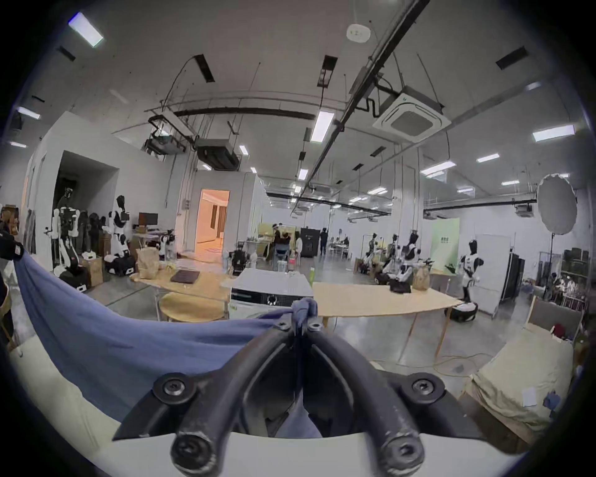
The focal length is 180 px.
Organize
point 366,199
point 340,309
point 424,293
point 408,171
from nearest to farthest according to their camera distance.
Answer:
point 340,309, point 424,293, point 408,171, point 366,199

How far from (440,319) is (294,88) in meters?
5.73

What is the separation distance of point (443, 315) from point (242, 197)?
6.61 m

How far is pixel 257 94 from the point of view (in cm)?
311.5

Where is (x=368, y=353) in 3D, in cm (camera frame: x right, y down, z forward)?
(83.1, 134.1, 167.9)

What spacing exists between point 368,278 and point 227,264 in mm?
4404

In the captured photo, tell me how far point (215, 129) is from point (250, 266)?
619.0 centimetres

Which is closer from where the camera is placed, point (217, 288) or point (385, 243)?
point (217, 288)

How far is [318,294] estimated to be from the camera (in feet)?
4.94

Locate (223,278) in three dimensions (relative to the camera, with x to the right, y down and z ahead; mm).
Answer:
(-715, 384, 1571)

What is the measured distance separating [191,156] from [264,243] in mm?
4222

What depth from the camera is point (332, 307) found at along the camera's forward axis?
4.083ft

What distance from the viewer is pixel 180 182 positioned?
16.066ft

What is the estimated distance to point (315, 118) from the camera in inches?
113.72

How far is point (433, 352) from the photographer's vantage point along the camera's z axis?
4.779 ft

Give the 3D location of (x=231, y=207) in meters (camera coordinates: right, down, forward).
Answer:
(-2.333, -1.083, 5.831)

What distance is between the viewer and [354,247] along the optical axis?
7155 millimetres

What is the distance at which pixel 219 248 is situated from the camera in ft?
20.82

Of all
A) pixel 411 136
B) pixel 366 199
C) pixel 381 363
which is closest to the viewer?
pixel 381 363

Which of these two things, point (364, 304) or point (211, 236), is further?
point (211, 236)

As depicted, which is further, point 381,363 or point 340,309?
point 381,363

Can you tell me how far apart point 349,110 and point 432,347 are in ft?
13.46

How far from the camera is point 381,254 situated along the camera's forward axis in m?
6.04
